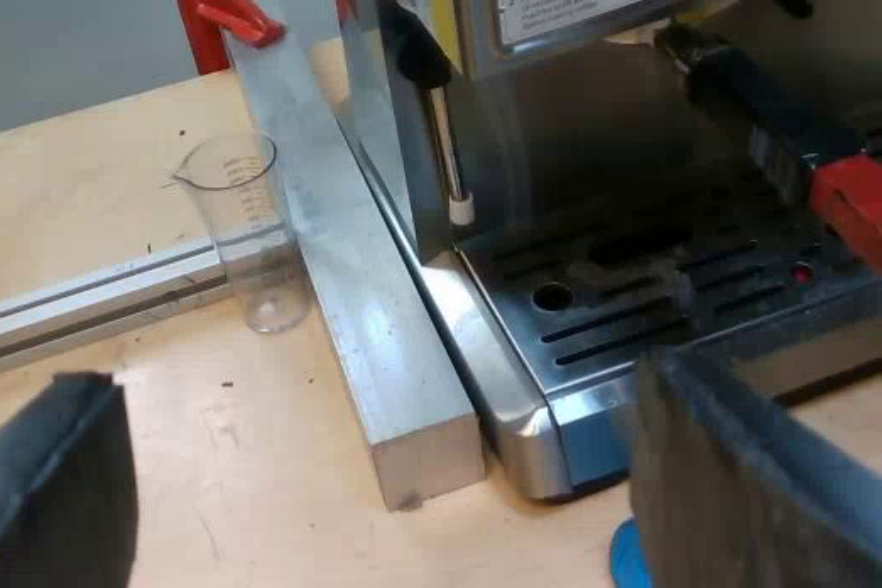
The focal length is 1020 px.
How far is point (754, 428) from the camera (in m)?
0.09
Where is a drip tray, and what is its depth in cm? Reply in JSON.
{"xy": [646, 284], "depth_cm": 50.1}
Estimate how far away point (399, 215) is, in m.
0.58
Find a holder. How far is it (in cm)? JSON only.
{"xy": [747, 107], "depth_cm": 35.8}
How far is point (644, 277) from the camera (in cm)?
50.5
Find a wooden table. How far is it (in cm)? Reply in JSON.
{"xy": [21, 200], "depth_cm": 75.4}
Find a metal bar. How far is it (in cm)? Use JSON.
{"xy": [342, 234], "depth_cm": 58.2}
